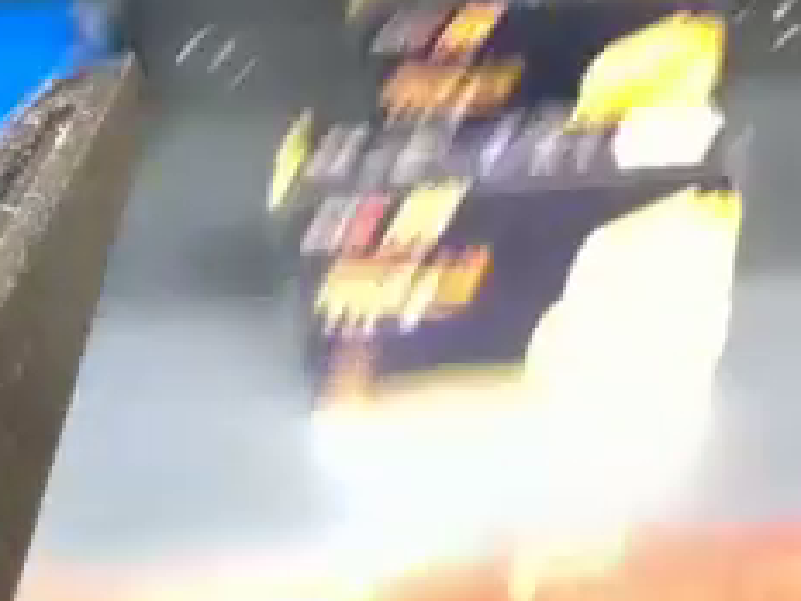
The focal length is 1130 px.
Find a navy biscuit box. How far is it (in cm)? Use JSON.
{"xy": [581, 29], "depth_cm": 49.5}
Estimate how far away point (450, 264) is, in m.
0.404
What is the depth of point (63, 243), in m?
0.101
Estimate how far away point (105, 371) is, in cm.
44.7
